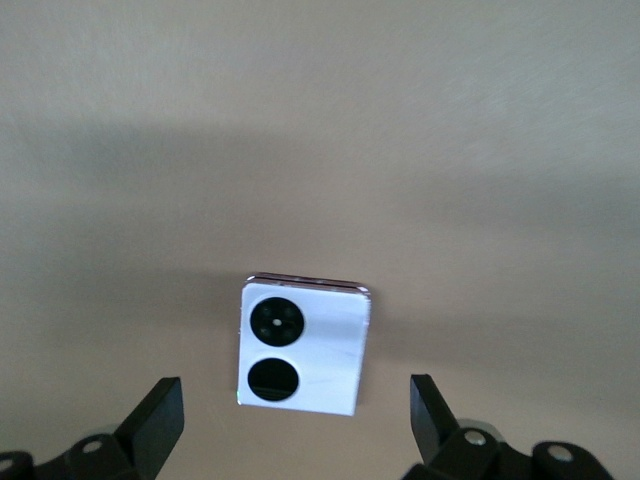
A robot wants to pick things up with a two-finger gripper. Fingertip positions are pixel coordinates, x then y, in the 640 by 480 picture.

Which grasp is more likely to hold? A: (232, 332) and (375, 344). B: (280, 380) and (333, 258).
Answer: A

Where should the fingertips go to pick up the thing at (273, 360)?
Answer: [[230, 333], [376, 350]]

